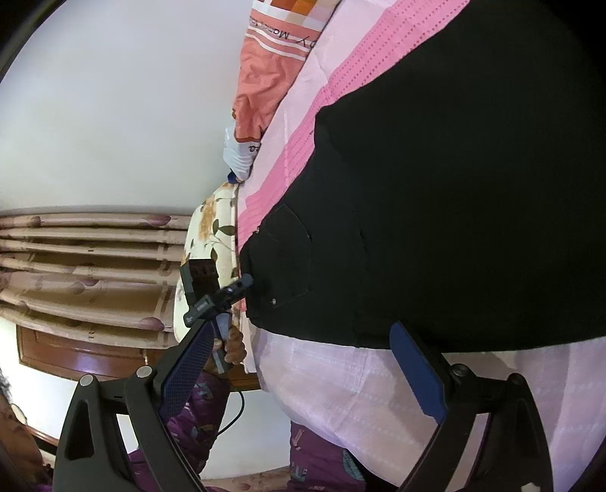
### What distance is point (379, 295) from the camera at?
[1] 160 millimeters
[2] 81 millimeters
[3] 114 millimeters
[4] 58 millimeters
[1] 160 millimeters

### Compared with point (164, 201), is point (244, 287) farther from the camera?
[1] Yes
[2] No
[2] No

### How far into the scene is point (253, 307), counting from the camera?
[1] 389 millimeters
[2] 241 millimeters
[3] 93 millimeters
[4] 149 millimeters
[1] 389 millimeters

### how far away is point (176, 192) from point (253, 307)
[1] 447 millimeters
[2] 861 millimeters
[2] 861 millimeters

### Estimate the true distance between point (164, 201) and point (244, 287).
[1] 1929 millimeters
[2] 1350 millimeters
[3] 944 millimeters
[3] 944 millimeters

